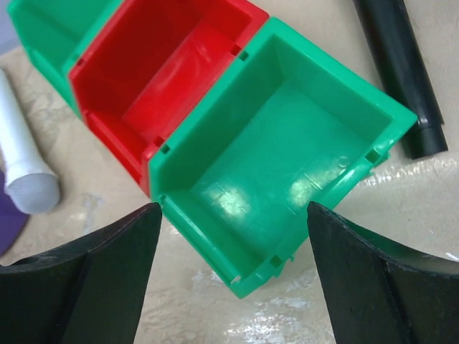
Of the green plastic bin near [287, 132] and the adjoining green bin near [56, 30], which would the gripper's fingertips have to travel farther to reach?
the adjoining green bin
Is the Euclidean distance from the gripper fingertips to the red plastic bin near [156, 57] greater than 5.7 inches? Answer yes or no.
yes
